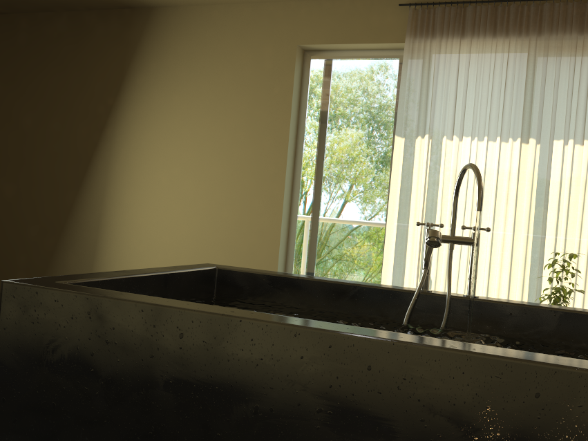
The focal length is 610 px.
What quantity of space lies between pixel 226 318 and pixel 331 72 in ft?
12.4

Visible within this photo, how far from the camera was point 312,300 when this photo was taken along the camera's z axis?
7.62 ft

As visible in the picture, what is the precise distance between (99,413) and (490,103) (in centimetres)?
349

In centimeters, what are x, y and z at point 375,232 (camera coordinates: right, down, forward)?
(62, 9, 468)

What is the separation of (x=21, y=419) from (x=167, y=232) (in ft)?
11.9

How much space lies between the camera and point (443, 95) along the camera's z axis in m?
4.31

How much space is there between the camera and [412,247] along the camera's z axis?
4.36 meters

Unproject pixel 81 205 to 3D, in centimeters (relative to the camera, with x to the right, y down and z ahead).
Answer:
(-189, -13, 549)

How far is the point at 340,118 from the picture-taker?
4798mm

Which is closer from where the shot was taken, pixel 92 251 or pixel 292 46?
pixel 292 46

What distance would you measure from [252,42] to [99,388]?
389 centimetres

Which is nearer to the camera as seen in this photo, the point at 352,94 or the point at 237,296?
the point at 237,296

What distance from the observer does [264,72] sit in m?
4.87

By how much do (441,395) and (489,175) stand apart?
323 cm

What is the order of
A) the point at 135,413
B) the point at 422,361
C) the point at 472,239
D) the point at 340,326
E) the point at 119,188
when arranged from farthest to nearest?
1. the point at 119,188
2. the point at 472,239
3. the point at 135,413
4. the point at 340,326
5. the point at 422,361

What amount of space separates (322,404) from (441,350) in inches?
10.9

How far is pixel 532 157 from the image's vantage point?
409 centimetres

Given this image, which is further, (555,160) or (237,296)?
(555,160)

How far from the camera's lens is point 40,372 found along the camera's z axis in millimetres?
1549

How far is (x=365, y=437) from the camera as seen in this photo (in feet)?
4.07

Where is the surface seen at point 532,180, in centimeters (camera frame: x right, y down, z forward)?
(161, -27, 408)

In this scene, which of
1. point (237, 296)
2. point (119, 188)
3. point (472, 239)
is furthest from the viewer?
point (119, 188)

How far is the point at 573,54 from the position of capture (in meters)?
3.99
